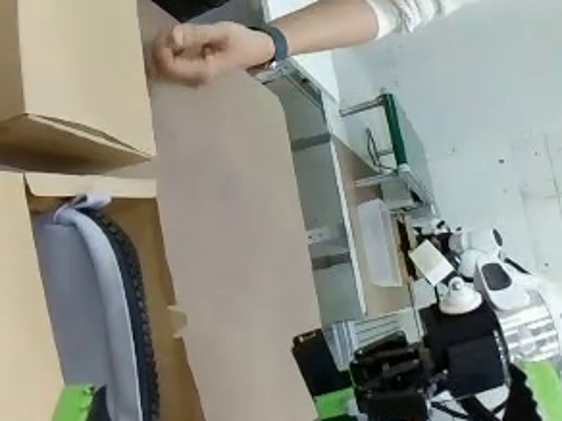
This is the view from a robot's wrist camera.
Not the pixel distance, the real one: how far is pixel (557, 302) from pixel (443, 106)? -> 113.8 inches.
I need the actual distance from pixel (256, 172) to pixel (437, 172), not the on-screen one. -> 94.7 inches.
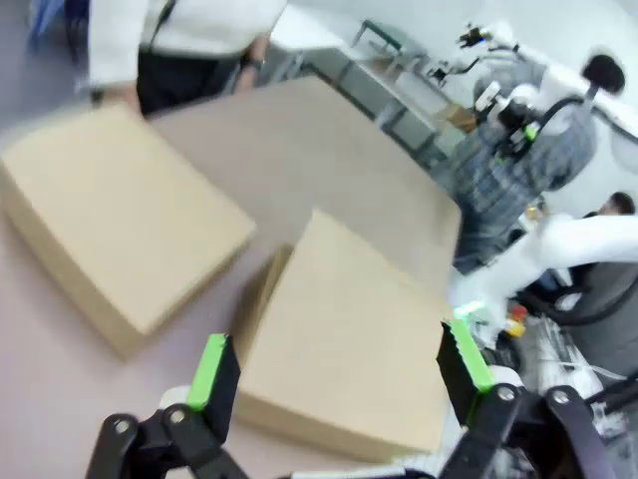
Not the pixel distance, the real one: how far is pixel (214, 184) from pixel (514, 267)? -> 28.8 inches.
I need the actual distance from pixel (159, 158) to pixel (87, 406), not the on-screen one. -> 10.3 inches.
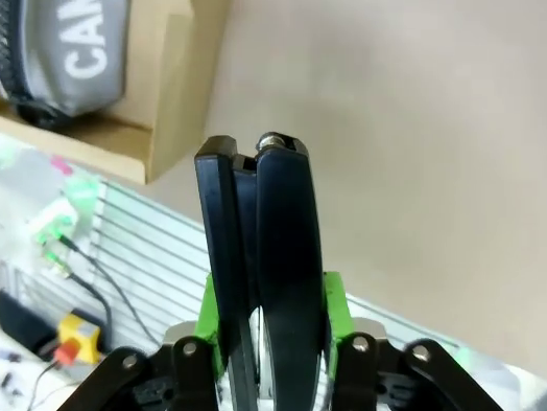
Not the pixel distance, the real one: how far is pixel (188, 229) from pixel (164, 390)? -> 16.8 inches.
I need the actual distance from pixel (430, 94) to pixel (414, 269), not the on-screen one. -> 5.8 inches.
